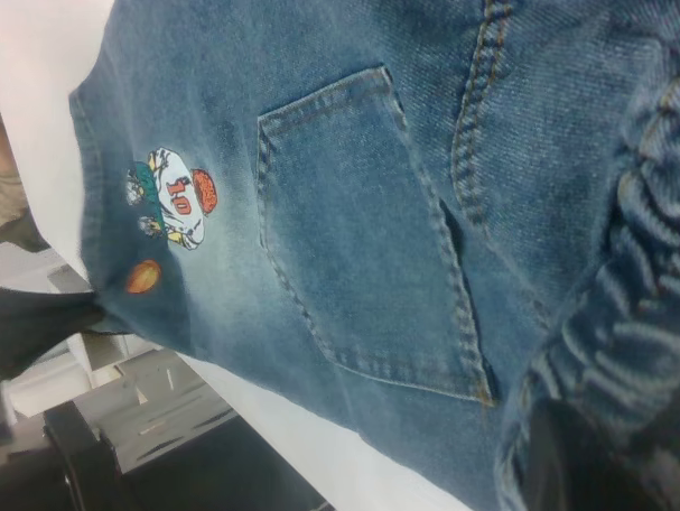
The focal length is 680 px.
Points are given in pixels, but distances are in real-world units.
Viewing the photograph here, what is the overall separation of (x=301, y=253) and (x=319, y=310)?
0.03 meters

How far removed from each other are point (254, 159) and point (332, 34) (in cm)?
9.1

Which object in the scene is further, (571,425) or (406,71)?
(406,71)

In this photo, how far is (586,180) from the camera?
167 mm

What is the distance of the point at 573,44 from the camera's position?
0.16 m

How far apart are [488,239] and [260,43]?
136mm

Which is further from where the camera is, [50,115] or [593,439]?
[50,115]

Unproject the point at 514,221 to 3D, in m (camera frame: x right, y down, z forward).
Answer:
(0.048, -0.009, 0.188)

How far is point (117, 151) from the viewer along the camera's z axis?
1.532ft

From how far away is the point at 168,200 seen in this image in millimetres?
417

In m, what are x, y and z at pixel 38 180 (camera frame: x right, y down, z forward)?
(-0.342, -0.085, 0.776)

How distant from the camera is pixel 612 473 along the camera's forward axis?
3.86 inches

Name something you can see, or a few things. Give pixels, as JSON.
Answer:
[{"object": "waistband", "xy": [636, 313]}]

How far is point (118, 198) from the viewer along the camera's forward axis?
0.48m

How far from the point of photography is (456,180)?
20.1cm

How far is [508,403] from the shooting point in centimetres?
22.7

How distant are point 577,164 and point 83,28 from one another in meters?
0.41

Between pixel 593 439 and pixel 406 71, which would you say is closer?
pixel 593 439
